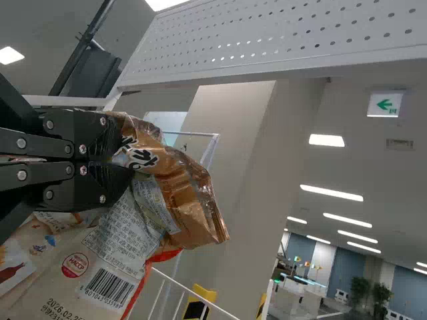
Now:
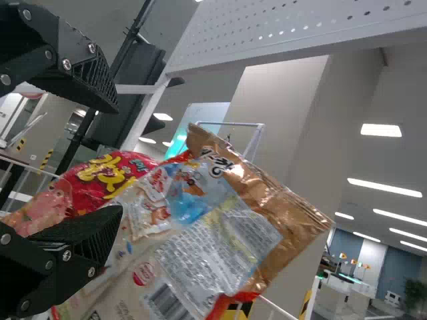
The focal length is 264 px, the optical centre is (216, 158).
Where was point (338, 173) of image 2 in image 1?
[290, 181]
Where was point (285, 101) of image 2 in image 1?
[239, 112]
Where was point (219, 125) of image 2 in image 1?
[176, 135]
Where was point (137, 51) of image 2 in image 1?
[91, 57]
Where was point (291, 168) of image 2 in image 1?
[245, 176]
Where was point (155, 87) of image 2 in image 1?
[107, 100]
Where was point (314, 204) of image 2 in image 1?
[267, 208]
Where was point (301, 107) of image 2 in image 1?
[254, 118]
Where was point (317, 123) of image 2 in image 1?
[269, 134]
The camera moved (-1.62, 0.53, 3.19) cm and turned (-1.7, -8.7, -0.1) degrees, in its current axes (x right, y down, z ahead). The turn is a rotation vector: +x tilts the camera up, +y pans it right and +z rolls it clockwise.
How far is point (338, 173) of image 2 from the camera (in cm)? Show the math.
In image 1: (290, 181)
Lens distortion: small
Corrected for the turn = (290, 181) rotated by (1.7, 8.7, 0.1) degrees = (335, 174)
Parallax in x = 335 - 338 = -3 px, too small to triangulate
Depth by eye ~ 180.2 cm
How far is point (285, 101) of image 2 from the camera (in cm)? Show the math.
In image 1: (239, 112)
Lens distortion: small
Corrected for the turn = (239, 112) rotated by (1.7, 8.7, 0.1) degrees = (281, 103)
Parallax in x = 281 - 285 = -4 px, too small to triangulate
Depth by eye ~ 161.6 cm
